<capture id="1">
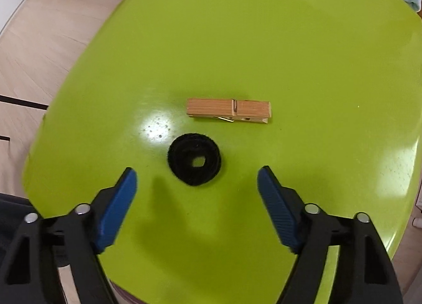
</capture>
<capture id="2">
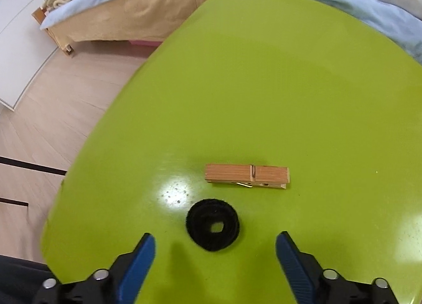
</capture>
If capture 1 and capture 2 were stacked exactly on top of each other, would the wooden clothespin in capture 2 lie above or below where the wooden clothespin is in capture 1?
below

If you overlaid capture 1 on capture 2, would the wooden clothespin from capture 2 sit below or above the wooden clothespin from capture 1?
below

